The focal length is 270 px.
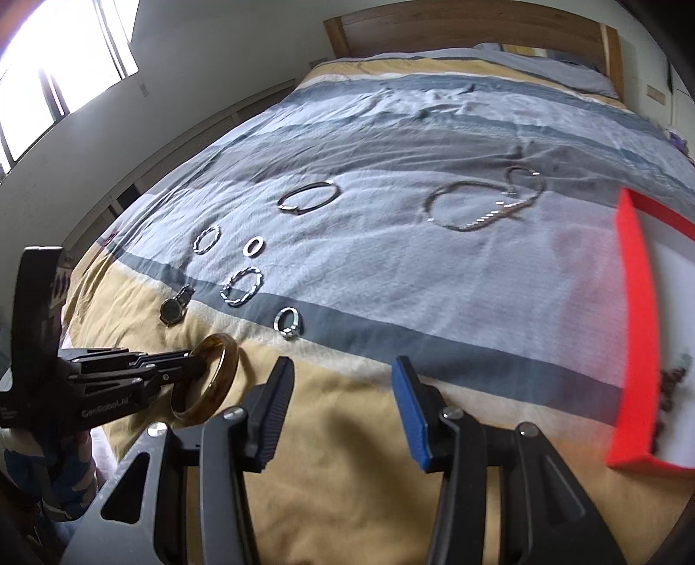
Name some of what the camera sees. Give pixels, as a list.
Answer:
- red-rimmed box [639, 313]
- wooden headboard [469, 31]

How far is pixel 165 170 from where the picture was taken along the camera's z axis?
109.3 cm

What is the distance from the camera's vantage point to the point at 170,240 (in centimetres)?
31.7

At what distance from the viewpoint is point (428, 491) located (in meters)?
0.090

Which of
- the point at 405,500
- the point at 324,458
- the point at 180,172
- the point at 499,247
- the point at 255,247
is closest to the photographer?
the point at 405,500

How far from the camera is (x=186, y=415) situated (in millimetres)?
132

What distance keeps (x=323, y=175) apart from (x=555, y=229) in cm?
25.7

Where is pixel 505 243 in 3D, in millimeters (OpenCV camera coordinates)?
(117, -36, 166)

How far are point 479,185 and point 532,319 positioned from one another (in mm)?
151

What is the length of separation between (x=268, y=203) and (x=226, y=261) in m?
0.094

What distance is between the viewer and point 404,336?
143 millimetres

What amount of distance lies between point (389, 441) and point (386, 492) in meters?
0.025

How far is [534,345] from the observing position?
0.116 metres

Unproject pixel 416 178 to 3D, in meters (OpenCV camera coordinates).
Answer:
(0.073, -0.115, 0.245)

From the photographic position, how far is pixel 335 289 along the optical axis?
0.178m

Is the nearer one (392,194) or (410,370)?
(410,370)

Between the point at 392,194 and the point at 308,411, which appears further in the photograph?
the point at 392,194

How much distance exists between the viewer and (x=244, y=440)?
0.216 ft
